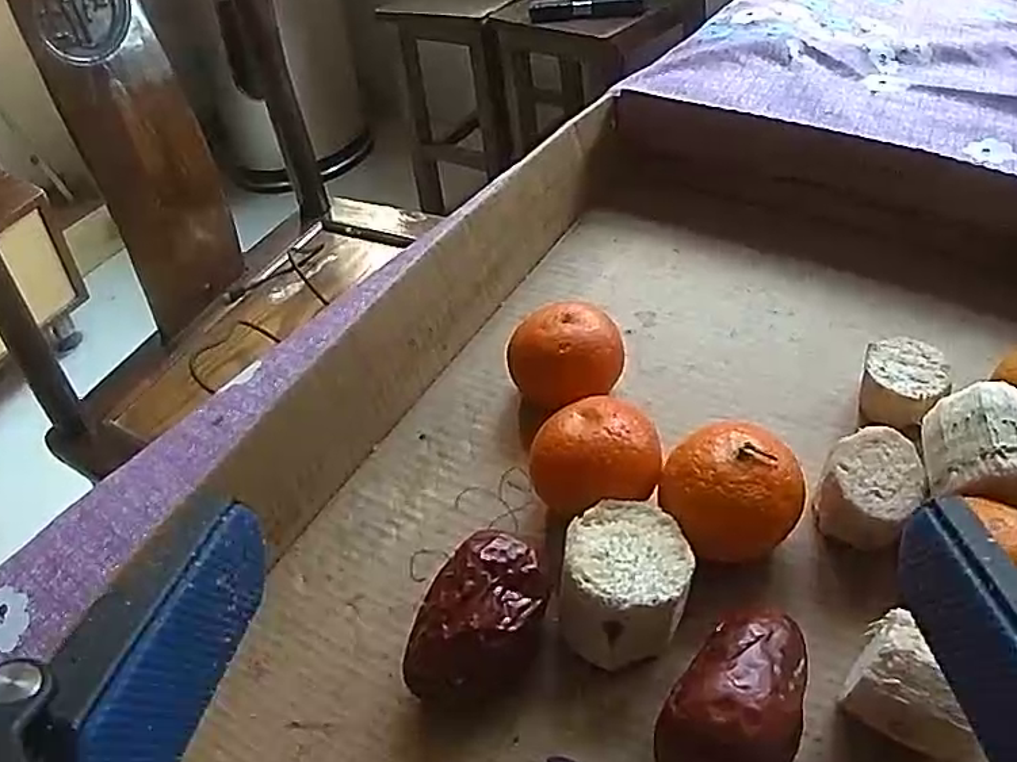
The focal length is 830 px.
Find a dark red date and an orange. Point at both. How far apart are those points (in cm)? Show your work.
Dark red date: at (477, 630), depth: about 16.4 cm
Orange: at (733, 482), depth: about 18.8 cm
Gap across the image: about 6.3 cm
Depth gap = 18.8 - 16.4 = 2.4 cm
Distance = sqrt(gap across the image^2 + depth gap^2) = sqrt(6.3^2 + 2.4^2) = 6.7 cm
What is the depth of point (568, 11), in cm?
138.3
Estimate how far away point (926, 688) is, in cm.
14.7
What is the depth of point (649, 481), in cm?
20.4
